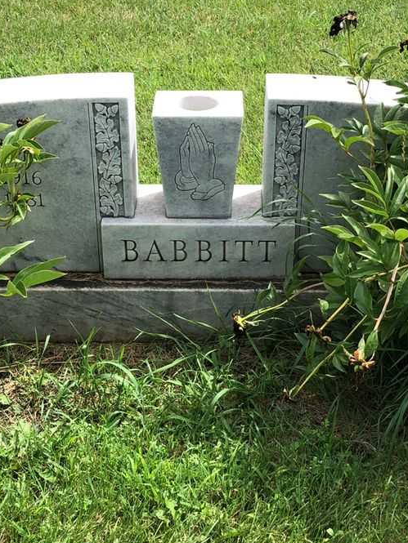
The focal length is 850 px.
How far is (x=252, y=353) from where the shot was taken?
2.74 metres

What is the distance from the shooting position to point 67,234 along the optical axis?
2810 mm

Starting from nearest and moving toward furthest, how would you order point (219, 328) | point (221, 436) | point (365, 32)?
1. point (221, 436)
2. point (219, 328)
3. point (365, 32)

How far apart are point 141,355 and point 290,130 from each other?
88cm

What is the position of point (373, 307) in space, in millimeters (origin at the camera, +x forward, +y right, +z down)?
(2223, 444, 94)

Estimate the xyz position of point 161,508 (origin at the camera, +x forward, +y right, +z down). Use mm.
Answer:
(2193, -110, 613)

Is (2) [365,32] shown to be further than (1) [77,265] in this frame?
Yes

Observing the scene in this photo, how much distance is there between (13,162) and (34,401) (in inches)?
28.4

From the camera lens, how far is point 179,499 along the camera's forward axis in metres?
2.21

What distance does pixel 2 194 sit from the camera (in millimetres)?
2685

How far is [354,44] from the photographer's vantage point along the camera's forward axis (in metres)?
4.75

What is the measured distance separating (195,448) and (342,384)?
49cm

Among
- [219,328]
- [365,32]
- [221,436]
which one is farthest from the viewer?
[365,32]

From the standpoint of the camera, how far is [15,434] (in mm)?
2409

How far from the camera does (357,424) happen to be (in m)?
2.44

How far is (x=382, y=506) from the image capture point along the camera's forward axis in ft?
7.15

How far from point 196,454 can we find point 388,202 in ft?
2.85

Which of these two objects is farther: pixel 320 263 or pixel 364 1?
pixel 364 1

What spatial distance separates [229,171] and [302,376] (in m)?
0.69

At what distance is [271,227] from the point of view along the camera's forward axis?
2.76 metres

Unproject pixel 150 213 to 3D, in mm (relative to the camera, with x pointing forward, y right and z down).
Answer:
(2815, -177, -193)

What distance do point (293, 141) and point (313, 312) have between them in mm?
558
